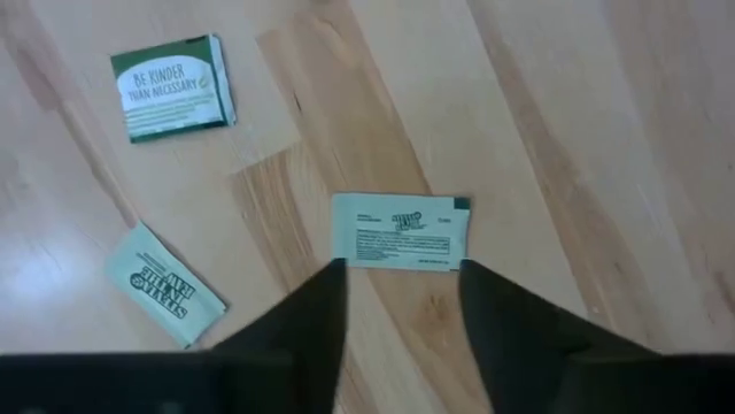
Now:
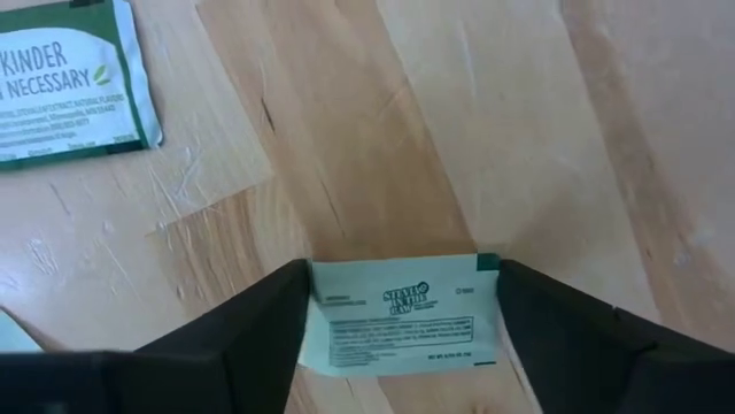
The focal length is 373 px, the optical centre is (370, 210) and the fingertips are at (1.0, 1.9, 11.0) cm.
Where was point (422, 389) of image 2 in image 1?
[397, 282]
